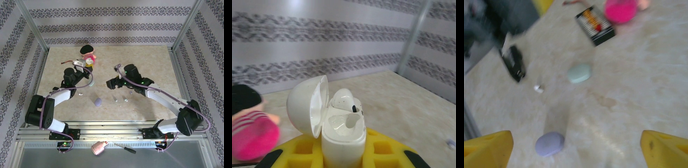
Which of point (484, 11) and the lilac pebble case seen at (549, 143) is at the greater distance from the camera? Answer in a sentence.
Between point (484, 11) and the lilac pebble case seen at (549, 143), the greater distance from the camera belongs to the lilac pebble case seen at (549, 143).
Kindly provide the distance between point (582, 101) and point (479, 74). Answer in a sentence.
The real-world distance between point (582, 101) and point (479, 74) is approximately 429mm.
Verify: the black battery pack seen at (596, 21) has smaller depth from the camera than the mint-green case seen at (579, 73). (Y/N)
N.
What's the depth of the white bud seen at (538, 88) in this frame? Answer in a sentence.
Looking through the camera, the white bud seen at (538, 88) is about 374mm away.
